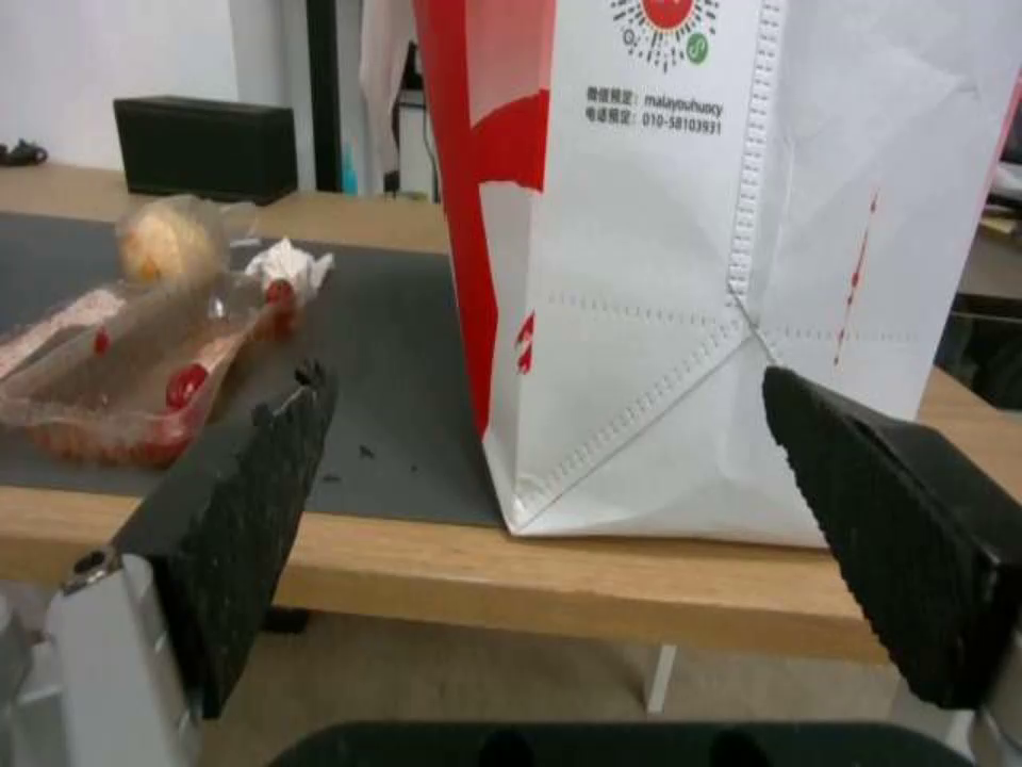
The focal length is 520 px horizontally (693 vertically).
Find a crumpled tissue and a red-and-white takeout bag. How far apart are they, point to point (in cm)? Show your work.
Crumpled tissue: pixel (287, 262), depth ≈ 47.0 cm
Red-and-white takeout bag: pixel (681, 265), depth ≈ 23.1 cm
Offset across the image ≈ 28.4 cm
Depth offset = 47.0 - 23.1 = 23.9 cm
Straight-line distance = sqrt(offset across the image^2 + depth offset^2) = sqrt(28.4^2 + 23.9^2) = 37.1 cm
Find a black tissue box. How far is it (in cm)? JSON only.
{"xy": [204, 148], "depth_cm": 73.4}
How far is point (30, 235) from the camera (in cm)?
55.8
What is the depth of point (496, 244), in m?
0.250
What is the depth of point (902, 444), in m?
0.087
